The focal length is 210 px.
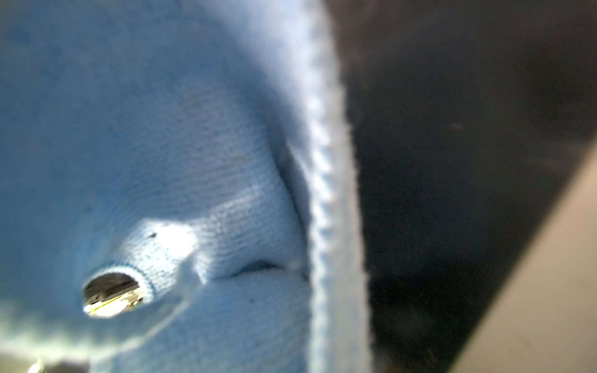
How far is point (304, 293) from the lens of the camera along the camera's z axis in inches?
2.52

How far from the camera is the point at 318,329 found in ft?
0.21
